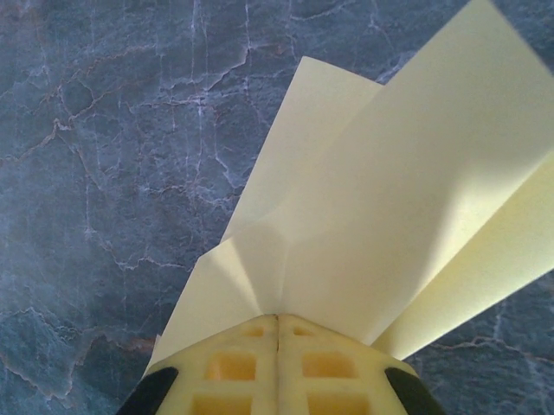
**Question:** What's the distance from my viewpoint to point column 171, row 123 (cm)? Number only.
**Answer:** 11.6

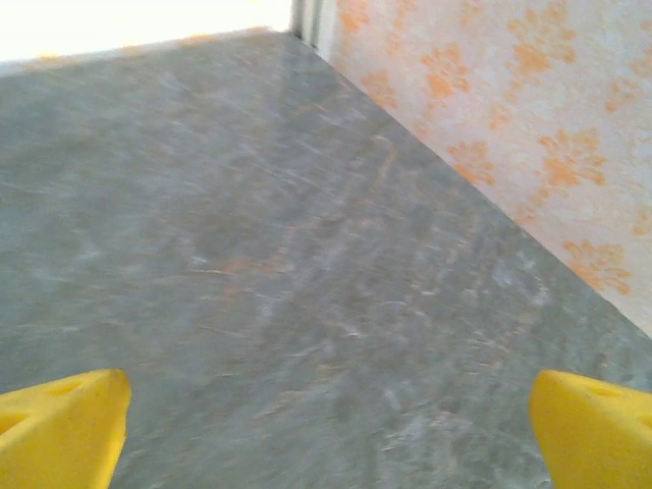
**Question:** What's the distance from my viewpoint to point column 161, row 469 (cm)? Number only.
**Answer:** 17.3

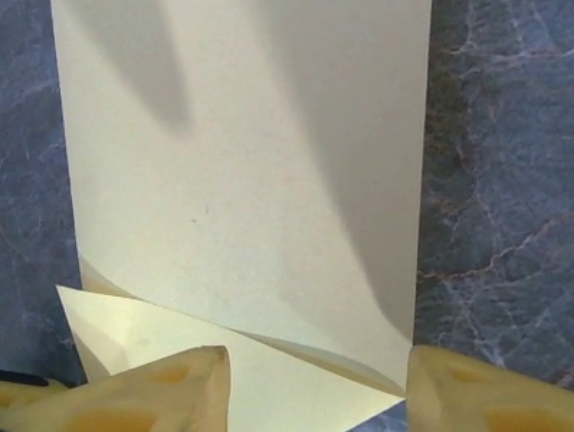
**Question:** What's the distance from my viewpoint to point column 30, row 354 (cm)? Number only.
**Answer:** 19.8

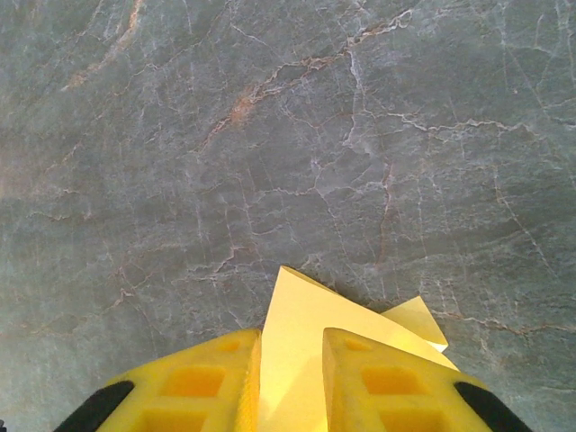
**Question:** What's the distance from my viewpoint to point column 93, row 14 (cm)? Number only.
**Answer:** 24.8

